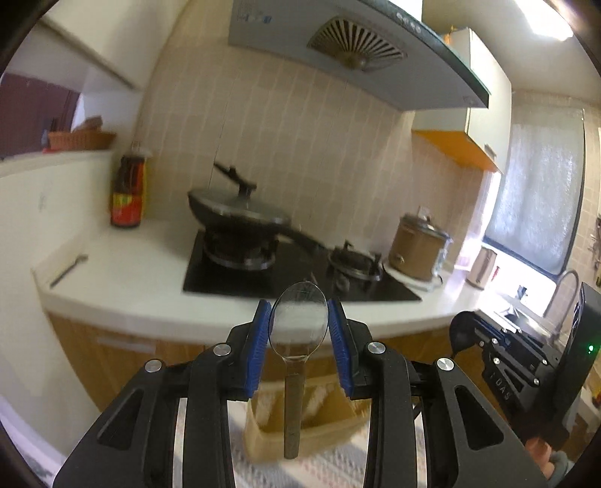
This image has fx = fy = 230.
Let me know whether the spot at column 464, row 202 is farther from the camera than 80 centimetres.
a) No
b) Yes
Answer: b
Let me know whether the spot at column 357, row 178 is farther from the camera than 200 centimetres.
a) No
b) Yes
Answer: a
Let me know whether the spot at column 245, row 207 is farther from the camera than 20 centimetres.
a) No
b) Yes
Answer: b
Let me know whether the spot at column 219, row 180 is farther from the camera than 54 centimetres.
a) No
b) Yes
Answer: b
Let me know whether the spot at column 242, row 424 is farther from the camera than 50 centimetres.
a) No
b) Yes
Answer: a
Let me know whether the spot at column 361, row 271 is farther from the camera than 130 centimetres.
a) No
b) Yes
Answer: a
